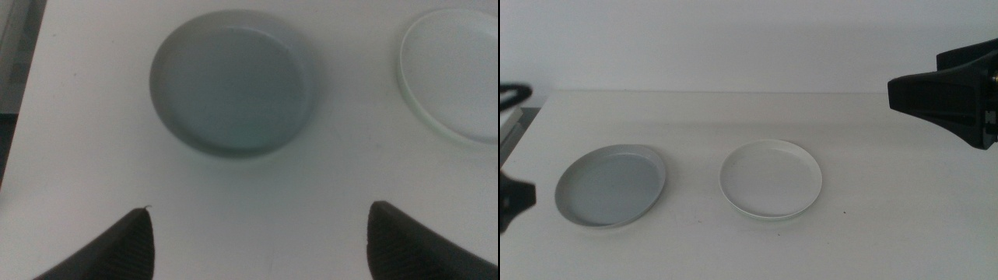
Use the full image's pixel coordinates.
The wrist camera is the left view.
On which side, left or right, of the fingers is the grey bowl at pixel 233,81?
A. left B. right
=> A
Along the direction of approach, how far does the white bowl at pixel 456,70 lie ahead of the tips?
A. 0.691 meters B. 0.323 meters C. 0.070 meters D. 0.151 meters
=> B
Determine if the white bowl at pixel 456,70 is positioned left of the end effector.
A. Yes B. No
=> B
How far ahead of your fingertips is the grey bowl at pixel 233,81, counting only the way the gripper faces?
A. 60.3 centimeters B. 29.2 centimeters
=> B
